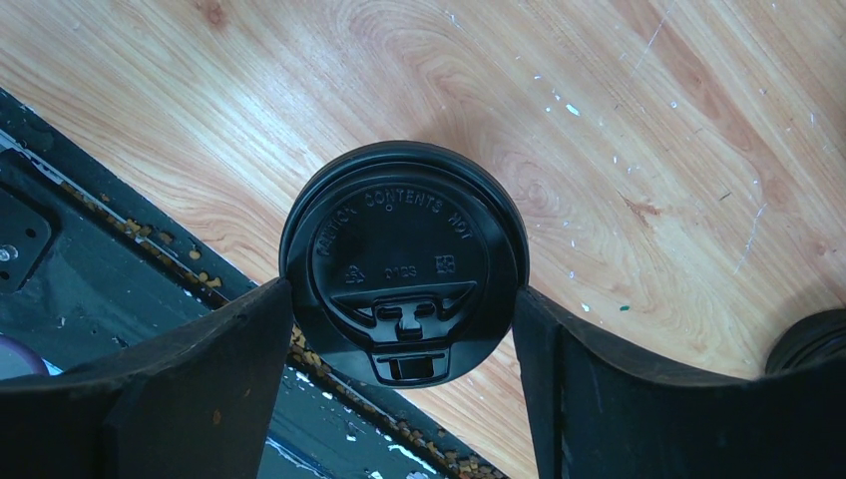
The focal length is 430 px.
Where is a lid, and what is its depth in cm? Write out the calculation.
Pixel: (403, 251)
Edges: (280, 264), (527, 264)
Size in the image = 527 - 280 = 247 px
True size ≈ 8.1 cm
Depth = focal length × true size / size in the image = 430 × 8.1 / 247 = 14.1 cm
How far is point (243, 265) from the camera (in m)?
0.275
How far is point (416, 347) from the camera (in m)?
0.146
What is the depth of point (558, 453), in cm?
9.5
